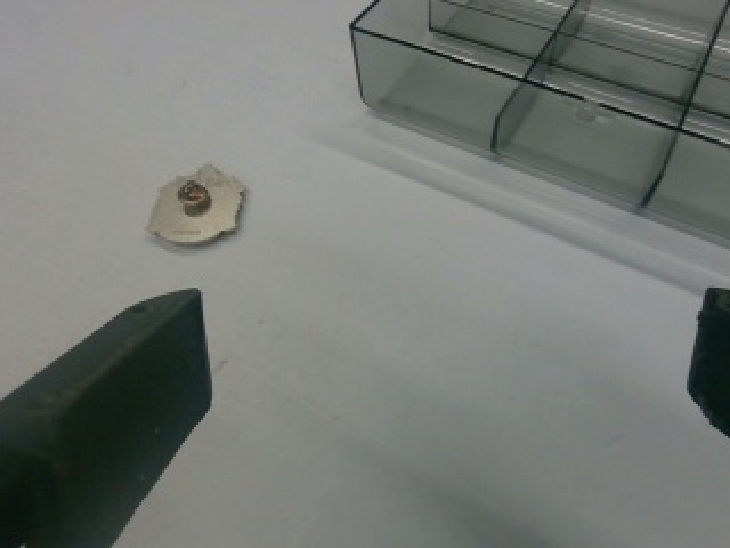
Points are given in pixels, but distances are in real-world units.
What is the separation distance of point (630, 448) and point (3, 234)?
0.235 m

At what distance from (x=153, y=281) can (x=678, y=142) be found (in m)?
0.182

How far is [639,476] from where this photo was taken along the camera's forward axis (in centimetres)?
13.2

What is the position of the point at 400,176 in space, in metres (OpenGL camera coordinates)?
(0.015, 0.039, -0.200)

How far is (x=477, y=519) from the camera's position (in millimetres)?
131

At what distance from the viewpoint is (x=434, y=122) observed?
0.199 meters

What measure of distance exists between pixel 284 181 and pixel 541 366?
122mm

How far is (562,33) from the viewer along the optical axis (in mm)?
206

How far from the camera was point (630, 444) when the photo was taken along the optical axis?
0.449 feet

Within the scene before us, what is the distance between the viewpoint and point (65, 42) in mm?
273

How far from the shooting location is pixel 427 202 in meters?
0.191

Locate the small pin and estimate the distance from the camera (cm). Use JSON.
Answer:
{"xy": [195, 206], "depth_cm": 19.5}

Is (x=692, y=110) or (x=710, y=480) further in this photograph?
(x=692, y=110)

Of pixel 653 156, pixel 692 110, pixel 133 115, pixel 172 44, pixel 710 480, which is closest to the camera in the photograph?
pixel 710 480

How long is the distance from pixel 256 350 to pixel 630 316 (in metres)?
0.124

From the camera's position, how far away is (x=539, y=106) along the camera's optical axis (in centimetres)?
16.2

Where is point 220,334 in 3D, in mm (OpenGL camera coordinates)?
(-48, -20, -169)

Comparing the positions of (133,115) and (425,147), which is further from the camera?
(133,115)
